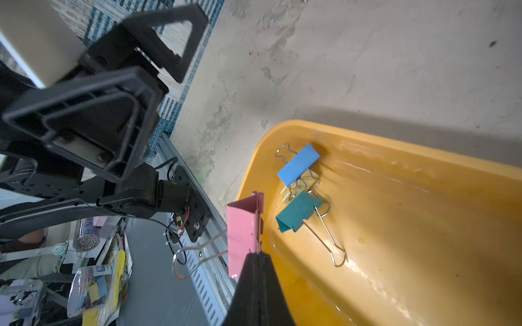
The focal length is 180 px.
The breadth of the teal clip at (300,209) is about 2.3 centimeters.
Judging from the image, the teal clip at (300,209) is about 5.1 centimeters long.
